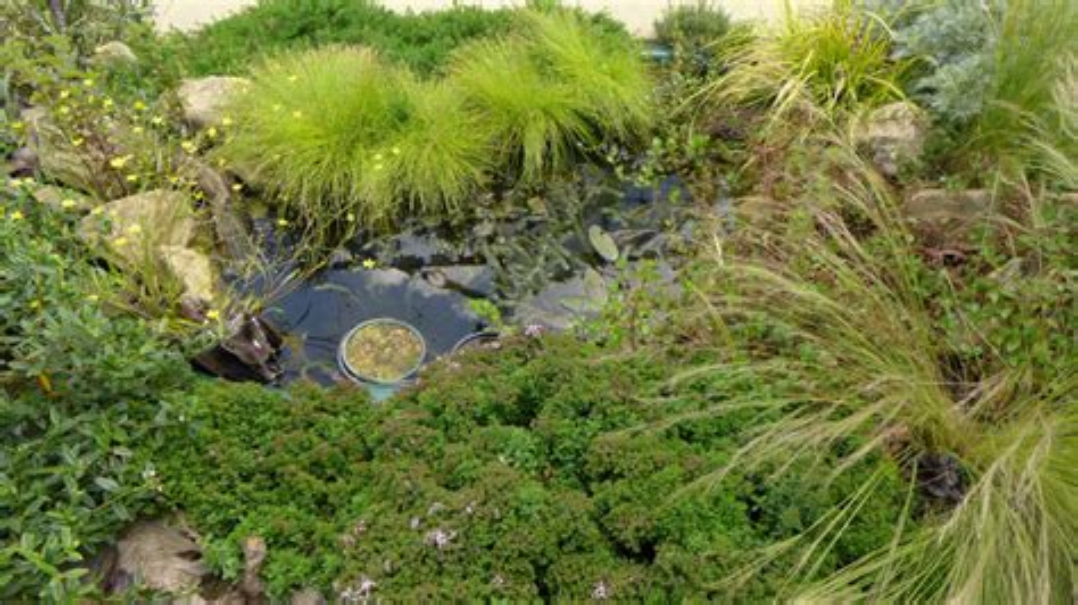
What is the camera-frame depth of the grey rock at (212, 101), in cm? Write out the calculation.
Opposite edges: (179, 85), (247, 85)
True size across the view ≈ 29.5 cm
Apparent size = 247 − 179 = 68 px
Focal length ≈ 900 px
Distance = focal length × true size / apparent size = 900 × 29.5 / 68 = 390.4 cm
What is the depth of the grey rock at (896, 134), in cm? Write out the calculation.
Opposite edges: (866, 155), (921, 110)
True size across the view ≈ 28.9 cm
Apparent size = √((921 − 866)² + (155 − 110)²) = 71 px
Distance = focal length × true size / apparent size = 900 × 28.9 / 71 = 366.3 cm
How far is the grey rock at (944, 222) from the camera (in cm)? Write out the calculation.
Opposite edges: (905, 209), (992, 209)
True size across the view ≈ 31.4 cm
Apparent size = 992 − 905 = 87 px
Distance = focal length × true size / apparent size = 900 × 31.4 / 87 = 324.8 cm
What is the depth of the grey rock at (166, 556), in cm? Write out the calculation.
Opposite edges: (115, 565), (205, 565)
True size across the view ≈ 23.2 cm
Apparent size = 205 − 115 = 90 px
Distance = focal length × true size / apparent size = 900 × 23.2 / 90 = 232.0 cm
